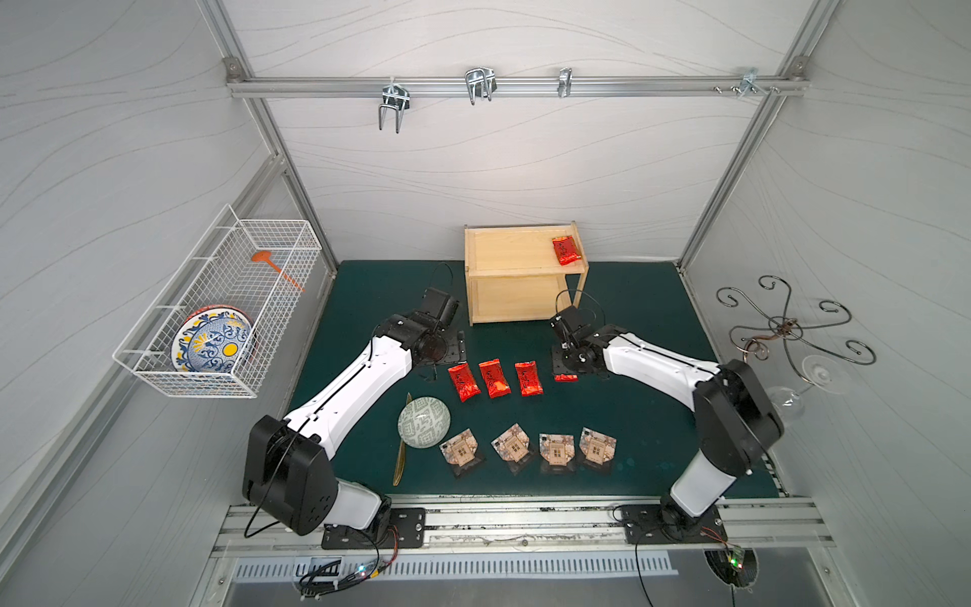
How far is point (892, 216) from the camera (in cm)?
61.5
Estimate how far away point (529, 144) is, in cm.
94.2
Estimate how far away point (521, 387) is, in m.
0.94
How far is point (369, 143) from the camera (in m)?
0.95
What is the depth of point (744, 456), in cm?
46.1
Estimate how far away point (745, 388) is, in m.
0.48
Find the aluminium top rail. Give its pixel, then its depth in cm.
(502, 86), 80.0 cm
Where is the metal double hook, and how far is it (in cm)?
(395, 95), 79.7 cm
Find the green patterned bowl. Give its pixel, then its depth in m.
(423, 423), 0.883 m
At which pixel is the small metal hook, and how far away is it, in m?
(565, 87), 0.797 m
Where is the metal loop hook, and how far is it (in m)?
(481, 80), 0.782 m
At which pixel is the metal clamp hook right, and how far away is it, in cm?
(749, 83), 78.0 cm
